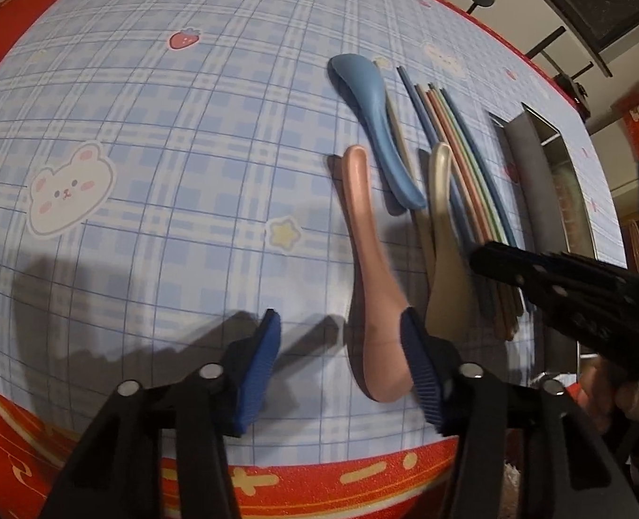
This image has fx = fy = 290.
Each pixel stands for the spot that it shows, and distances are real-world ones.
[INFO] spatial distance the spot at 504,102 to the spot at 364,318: 341 millimeters
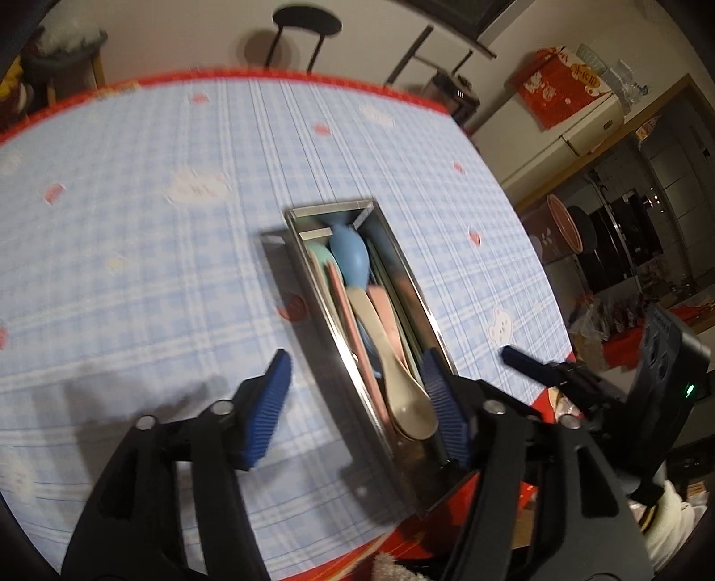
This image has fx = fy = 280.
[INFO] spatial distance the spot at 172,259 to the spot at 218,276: 45 millimeters
